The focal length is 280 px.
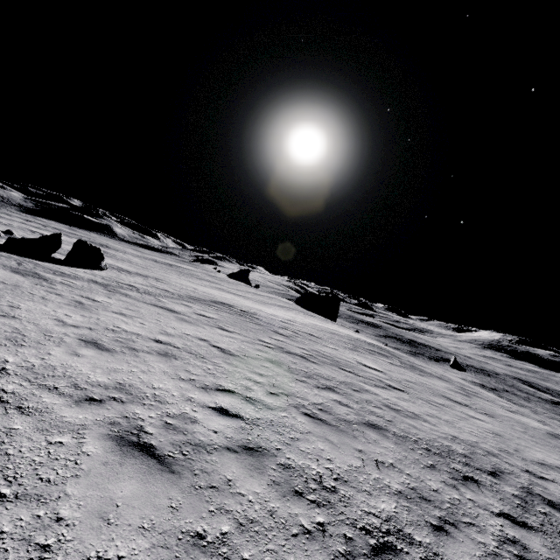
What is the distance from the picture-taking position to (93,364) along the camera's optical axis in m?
5.89

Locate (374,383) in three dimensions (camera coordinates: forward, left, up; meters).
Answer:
(12.23, -4.11, -4.53)

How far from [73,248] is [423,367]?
31.8 m

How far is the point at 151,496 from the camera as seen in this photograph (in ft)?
10.6

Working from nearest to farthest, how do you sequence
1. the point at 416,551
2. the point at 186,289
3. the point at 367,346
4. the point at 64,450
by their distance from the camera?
1. the point at 64,450
2. the point at 416,551
3. the point at 367,346
4. the point at 186,289

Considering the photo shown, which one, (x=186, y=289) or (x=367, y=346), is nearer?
(x=367, y=346)

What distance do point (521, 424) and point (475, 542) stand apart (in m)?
15.1

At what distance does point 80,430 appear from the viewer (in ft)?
12.7

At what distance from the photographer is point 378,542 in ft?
11.9

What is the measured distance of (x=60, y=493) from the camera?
2.92 metres

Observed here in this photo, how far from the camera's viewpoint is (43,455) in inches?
130

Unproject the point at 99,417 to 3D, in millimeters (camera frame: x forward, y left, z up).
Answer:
(4270, 2755, -2101)

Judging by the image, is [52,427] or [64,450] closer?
[64,450]

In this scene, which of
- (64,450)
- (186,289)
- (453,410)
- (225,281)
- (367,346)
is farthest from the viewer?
(225,281)

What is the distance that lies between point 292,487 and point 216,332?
8.61m

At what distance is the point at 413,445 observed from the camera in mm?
7004

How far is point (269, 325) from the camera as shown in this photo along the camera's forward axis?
19359 millimetres

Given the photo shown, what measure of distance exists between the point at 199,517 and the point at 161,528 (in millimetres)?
428

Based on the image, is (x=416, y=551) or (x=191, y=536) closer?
(x=191, y=536)

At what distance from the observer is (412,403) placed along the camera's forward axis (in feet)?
36.2

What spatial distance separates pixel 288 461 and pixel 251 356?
5668 millimetres

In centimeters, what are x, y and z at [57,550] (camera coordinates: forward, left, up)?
(242, 193, -234)

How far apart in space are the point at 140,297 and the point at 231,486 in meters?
13.8
